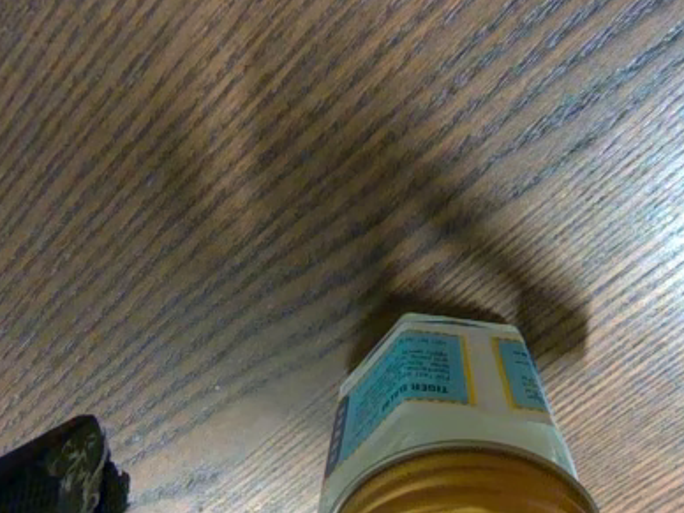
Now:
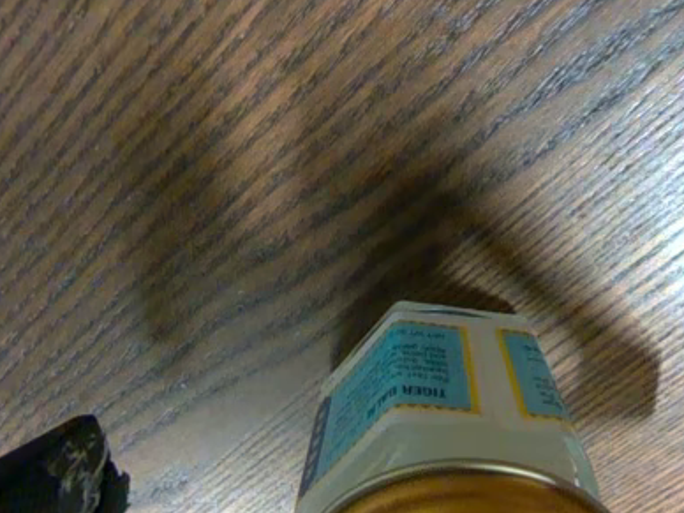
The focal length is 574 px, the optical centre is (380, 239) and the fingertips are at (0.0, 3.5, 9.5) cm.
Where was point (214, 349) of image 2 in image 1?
[245, 356]
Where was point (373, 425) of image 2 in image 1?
[388, 415]
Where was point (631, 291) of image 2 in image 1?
[608, 304]
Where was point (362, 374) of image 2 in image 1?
[376, 375]
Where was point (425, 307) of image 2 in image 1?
[430, 318]
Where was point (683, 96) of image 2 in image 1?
[647, 138]
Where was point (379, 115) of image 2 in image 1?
[390, 156]
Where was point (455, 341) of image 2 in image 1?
[455, 346]
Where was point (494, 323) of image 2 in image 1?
[489, 332]
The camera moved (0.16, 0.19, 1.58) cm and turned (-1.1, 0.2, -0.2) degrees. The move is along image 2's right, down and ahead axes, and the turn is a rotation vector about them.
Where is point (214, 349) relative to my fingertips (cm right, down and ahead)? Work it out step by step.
In image 1: (245, 356)
Lens distortion: small
Corrected for the turn = (245, 356) rotated by (1.1, -0.2, 0.2) degrees = (243, 344)
Parallax in x = 243 - 214 = 29 px
Pixels from centre = 243 - 380 = -137 px
Depth = (focal length · move right - pixels from centre · move ahead) / parallax = (574 · 0.16 - (-137) · 1.58) / 29 = (91.84 - (-216.46)) / 29 = 308.3 / 29 = 10.6 cm
Right of the camera = (x - centre x) · depth / focal length = (214 - 380) · 10.6 / 574 = -3.1 cm
Down from the camera = (y - centre y) · depth / focal length = (349 - 239) · 10.6 / 574 = 2.0 cm
From the fingertips = (right, down, depth) - fingertips = (-3.1, 2.0, 10.6) - (0.0, 3.5, 9.5) = (-3.1, -1.5, 1.1) cm
Between the fingers? no
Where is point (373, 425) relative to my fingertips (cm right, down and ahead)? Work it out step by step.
In image 1: (388, 415)
Lens distortion: small
Corrected for the turn = (388, 415) rotated by (1.1, -0.2, 0.2) degrees = (385, 403)
Parallax in y = 403 - 425 = -22 px
Pixels from centre = 403 - 239 = 164 px
Depth = (focal length · move down - pixels from centre · move ahead) / parallax = (574 · 0.19 - 164 · 1.58) / (-22) = (109.06 - 259.12) / (-22) = -150.06 / (-22) = 6.8 cm
Right of the camera = (x - centre x) · depth / focal length = (373 - 380) · 6.8 / 574 = -0.1 cm
Down from the camera = (y - centre y) · depth / focal length = (425 - 239) · 6.8 / 574 = 2.2 cm
From the fingertips = (right, down, depth) - fingertips = (-0.1, 2.2, 6.8) - (0.0, 3.5, 9.5) = (-0.1, -1.3, -2.7) cm
Between the fingers? no
